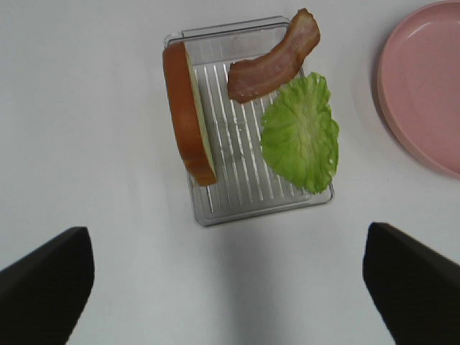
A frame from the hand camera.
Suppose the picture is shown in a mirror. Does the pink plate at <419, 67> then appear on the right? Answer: No.
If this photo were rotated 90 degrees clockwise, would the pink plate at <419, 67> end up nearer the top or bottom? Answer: Bottom.
